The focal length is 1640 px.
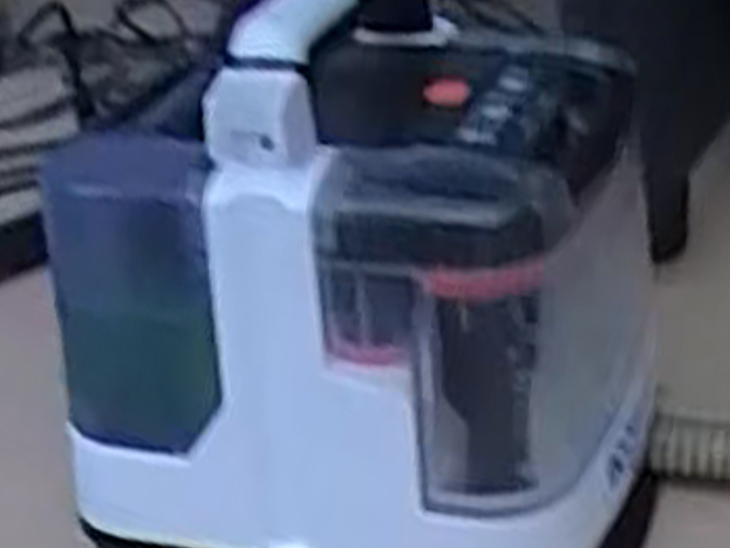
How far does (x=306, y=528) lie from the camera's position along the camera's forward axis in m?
0.676

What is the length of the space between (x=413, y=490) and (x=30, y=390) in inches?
11.67

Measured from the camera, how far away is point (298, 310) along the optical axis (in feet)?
2.053

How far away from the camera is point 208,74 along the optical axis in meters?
0.612

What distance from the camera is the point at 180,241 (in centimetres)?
63.7

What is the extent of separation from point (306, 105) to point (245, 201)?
4.4 centimetres

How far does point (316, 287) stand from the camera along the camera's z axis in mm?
618

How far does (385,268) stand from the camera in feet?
1.978

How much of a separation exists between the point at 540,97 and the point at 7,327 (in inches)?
15.28

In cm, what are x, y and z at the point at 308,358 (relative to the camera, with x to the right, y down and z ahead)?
(-2.2, 3.3, 63.5)

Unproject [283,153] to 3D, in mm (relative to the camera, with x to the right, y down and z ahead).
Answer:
(-30, -44, 605)

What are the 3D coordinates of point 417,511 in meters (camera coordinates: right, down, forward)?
(0.021, 0.095, 0.656)

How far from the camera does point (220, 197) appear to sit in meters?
0.620

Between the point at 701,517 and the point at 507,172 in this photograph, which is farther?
the point at 701,517

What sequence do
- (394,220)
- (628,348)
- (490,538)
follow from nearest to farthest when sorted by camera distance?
(394,220)
(490,538)
(628,348)

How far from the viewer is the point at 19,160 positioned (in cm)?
107.8

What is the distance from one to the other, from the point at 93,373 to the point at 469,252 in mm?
182

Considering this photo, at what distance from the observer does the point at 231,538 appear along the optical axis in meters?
0.692

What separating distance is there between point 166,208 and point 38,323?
10.92 inches

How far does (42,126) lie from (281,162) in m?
0.510

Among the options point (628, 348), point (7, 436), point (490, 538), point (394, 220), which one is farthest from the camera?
point (7, 436)

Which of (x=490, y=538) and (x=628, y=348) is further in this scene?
(x=628, y=348)
